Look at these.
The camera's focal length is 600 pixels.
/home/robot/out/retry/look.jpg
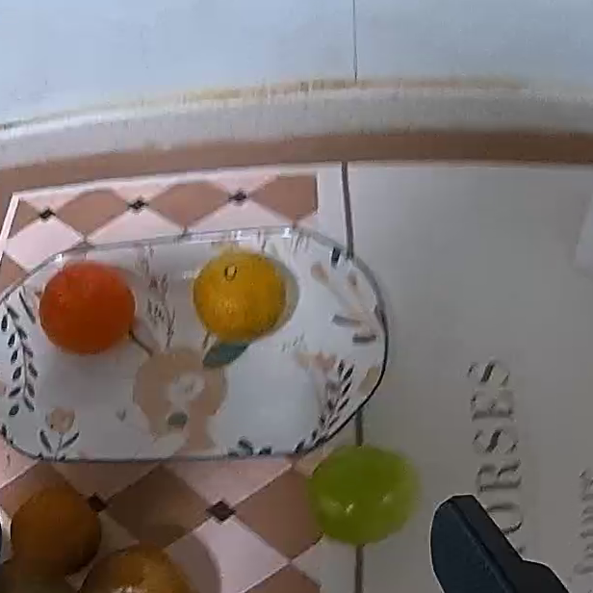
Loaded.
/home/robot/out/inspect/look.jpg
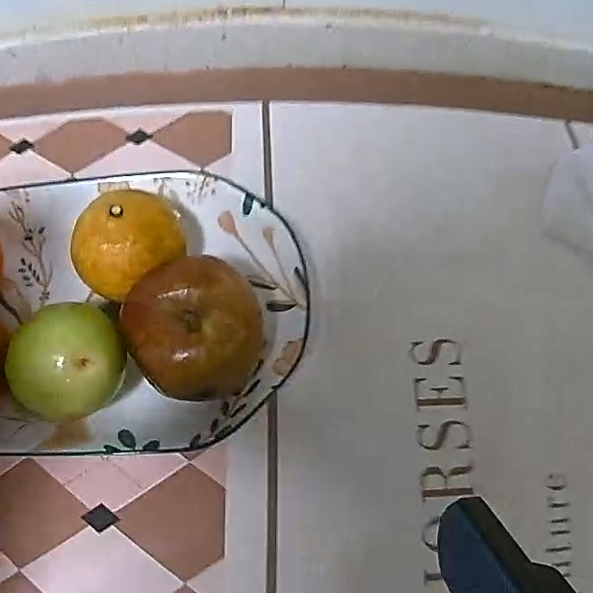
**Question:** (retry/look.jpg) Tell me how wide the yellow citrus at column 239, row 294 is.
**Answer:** 2.2 inches

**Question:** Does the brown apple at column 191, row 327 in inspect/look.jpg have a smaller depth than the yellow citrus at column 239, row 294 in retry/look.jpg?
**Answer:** yes

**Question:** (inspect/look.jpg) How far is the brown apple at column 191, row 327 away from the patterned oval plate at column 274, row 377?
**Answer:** 2.1 inches

